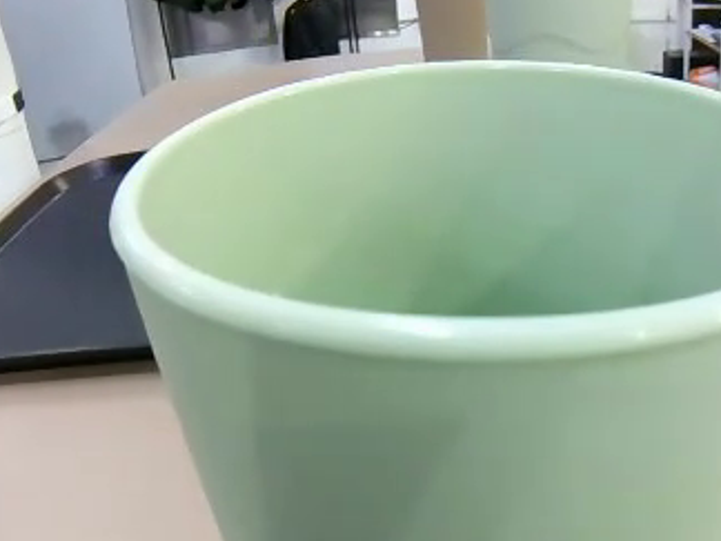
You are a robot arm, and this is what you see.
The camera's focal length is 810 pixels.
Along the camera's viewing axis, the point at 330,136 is 11.2 centimetres out.
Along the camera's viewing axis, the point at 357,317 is 5.5 centimetres out.
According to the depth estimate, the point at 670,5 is 397.2 centimetres from the camera.
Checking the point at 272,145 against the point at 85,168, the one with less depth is the point at 272,145.
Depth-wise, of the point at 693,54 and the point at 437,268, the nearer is the point at 437,268.
